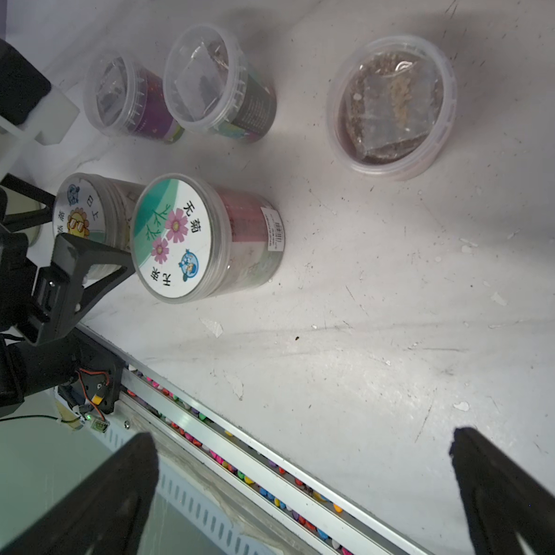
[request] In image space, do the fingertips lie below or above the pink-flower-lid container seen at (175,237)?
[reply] Below
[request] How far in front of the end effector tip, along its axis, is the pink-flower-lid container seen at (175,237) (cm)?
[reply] About 13.5 cm
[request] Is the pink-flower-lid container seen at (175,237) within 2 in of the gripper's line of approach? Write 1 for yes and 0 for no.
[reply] 0
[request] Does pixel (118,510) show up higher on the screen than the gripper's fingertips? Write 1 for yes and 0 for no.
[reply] 0
